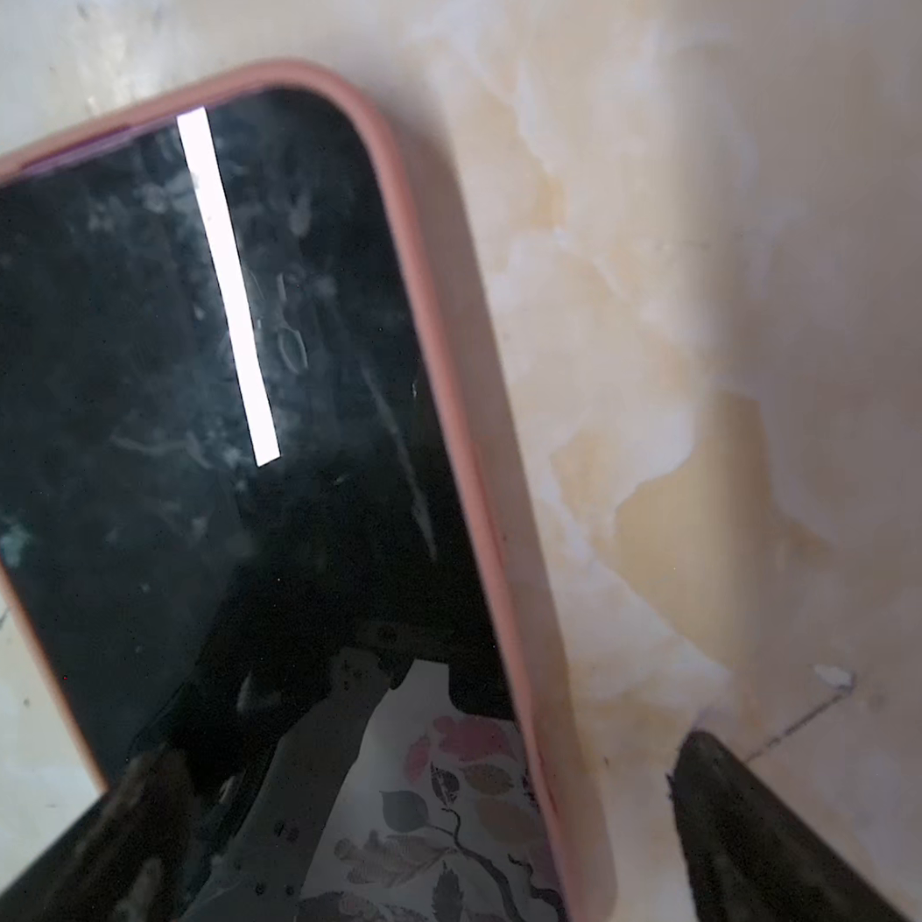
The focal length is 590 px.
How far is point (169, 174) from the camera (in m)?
0.07
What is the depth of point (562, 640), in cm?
9.7
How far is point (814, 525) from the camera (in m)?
0.09
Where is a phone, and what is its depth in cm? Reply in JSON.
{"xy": [151, 301], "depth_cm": 7.7}
